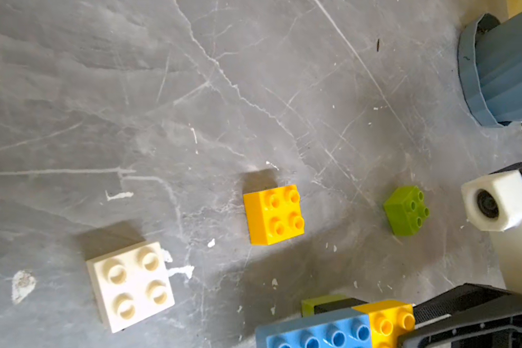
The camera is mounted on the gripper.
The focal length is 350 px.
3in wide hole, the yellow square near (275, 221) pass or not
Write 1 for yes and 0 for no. 1
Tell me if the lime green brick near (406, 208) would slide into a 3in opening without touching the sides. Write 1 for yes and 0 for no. 1
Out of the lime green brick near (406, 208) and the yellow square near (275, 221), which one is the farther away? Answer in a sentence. Comparing the yellow square near (275, 221) and the lime green brick near (406, 208), the more distant object is the lime green brick.
